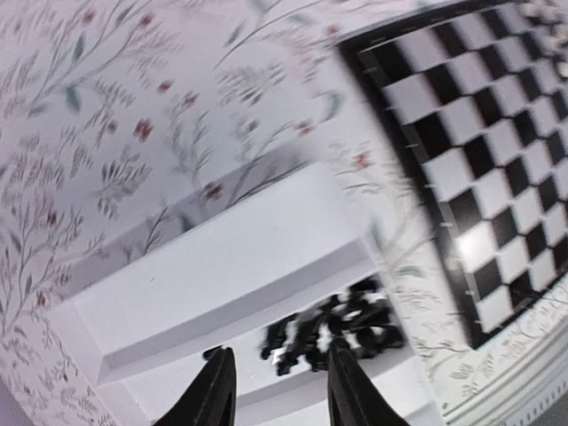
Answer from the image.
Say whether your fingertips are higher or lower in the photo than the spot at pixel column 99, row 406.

higher

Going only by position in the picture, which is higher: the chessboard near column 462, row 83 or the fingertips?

the chessboard near column 462, row 83

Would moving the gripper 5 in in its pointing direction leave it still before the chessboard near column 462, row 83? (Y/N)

Y

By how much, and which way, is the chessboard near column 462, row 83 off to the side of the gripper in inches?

right: 5.6 in

